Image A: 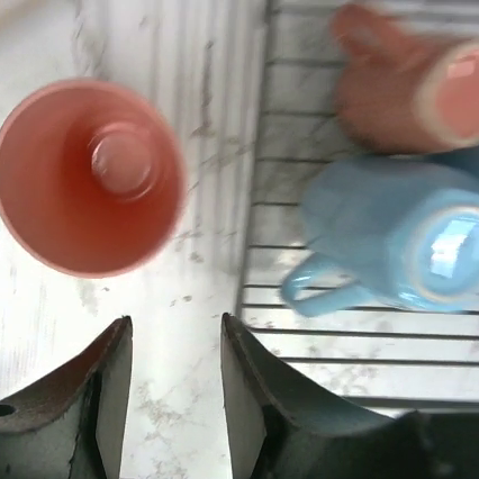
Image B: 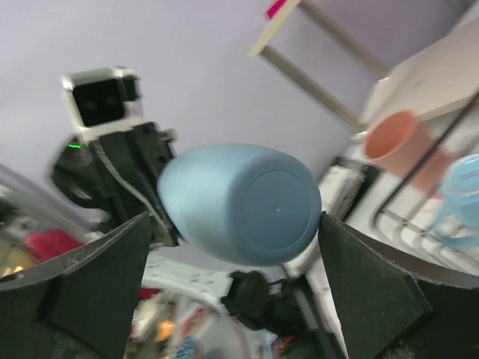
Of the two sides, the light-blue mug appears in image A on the right.
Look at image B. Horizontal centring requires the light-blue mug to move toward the left.
